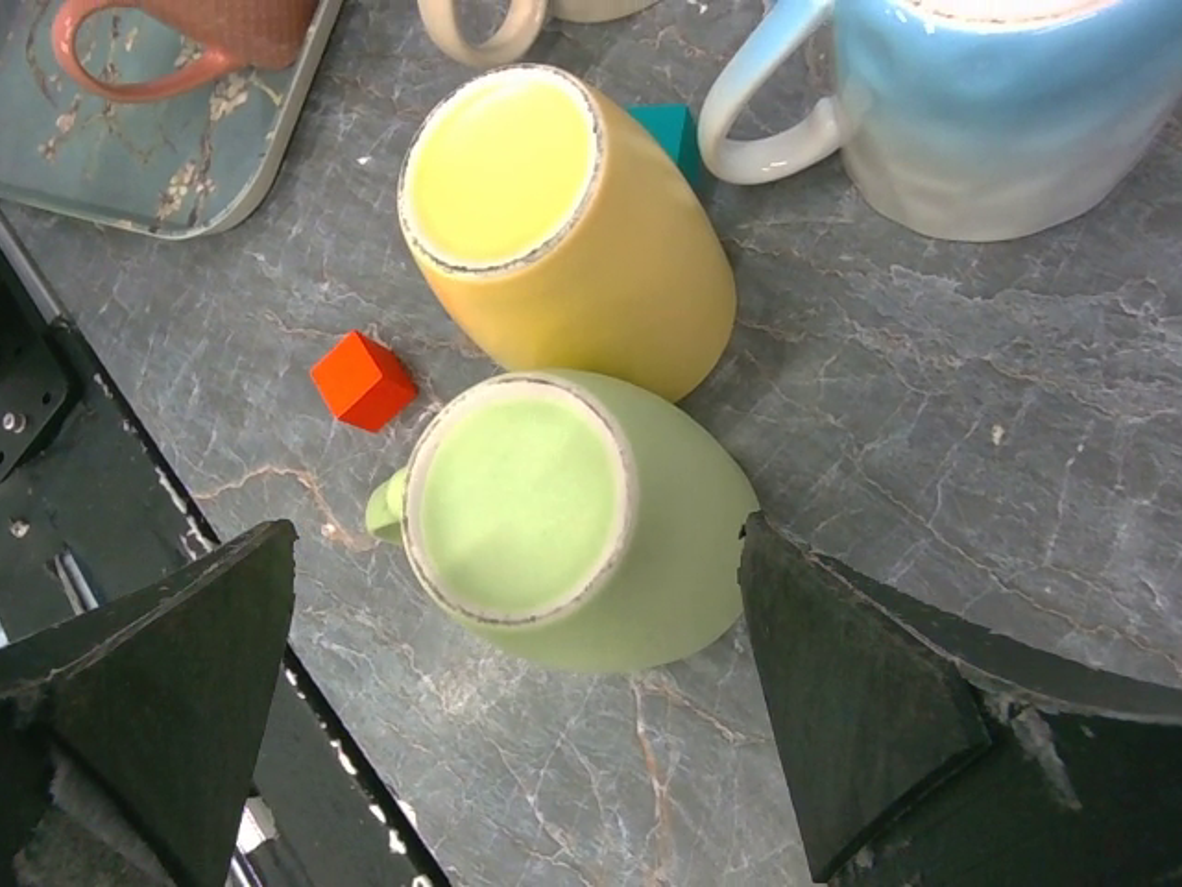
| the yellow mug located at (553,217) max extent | 11 centimeters |
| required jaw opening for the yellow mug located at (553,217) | 7 centimeters |
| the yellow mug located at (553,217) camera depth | 18 centimeters |
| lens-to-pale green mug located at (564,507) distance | 17 centimeters |
